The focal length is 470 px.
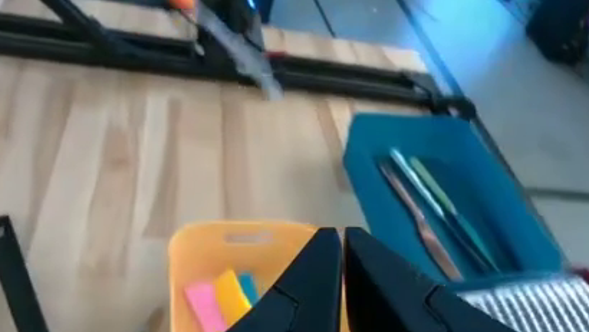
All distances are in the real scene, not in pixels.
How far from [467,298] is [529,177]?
6.657 ft

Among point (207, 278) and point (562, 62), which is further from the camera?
point (562, 62)

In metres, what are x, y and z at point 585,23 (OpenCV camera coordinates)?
(1.914, -0.935, 3.015)

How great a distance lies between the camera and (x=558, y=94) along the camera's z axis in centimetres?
289.6

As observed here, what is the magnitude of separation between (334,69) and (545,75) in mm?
2813

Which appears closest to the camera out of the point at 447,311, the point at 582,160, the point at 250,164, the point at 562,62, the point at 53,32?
the point at 447,311

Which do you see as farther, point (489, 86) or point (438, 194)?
point (489, 86)

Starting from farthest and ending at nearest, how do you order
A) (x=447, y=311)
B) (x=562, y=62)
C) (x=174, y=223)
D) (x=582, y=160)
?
(x=562, y=62), (x=582, y=160), (x=174, y=223), (x=447, y=311)

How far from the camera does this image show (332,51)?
81.9 centimetres

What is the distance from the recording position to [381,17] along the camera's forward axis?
119.71 inches

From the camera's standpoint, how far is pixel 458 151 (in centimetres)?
66.2

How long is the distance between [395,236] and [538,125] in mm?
2425

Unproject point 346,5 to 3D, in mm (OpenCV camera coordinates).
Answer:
(344, -1048, 3053)

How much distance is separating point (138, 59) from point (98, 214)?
0.854 ft

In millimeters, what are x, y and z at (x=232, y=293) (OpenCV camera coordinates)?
(-55, 113, 414)

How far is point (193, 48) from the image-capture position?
688 mm

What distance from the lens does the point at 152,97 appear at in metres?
0.629

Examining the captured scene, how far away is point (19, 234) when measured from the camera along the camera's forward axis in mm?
440

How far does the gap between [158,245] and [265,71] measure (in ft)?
1.061

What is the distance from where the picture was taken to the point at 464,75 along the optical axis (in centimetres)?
276.5

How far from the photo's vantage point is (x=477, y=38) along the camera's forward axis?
10.445 feet

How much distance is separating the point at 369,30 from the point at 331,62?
7.355 feet

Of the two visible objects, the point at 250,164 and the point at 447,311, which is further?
the point at 250,164
